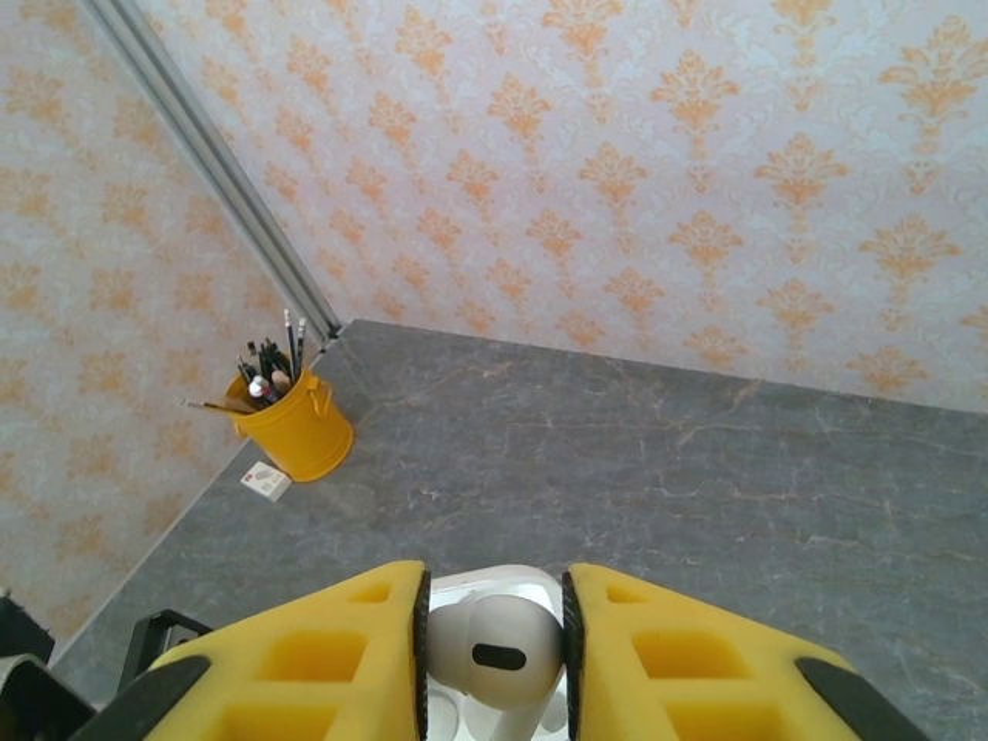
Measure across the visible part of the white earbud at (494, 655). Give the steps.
Real size ≈ 1.6 cm
Edge pixels: (494, 596), (494, 707)
Size in pixels = 707 - 596 = 111 px
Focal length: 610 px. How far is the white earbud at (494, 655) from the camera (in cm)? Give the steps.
Distance from the camera = focal length × real size / size in pixels = 610 × 1.6 / 111 = 8.8 cm
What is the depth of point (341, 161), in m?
0.650
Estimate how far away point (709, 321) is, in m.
0.562
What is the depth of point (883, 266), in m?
0.443
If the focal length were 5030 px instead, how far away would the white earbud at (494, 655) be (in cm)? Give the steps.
Distance from the camera = focal length × real size / size in pixels = 5030 × 1.6 / 111 = 72.5 cm
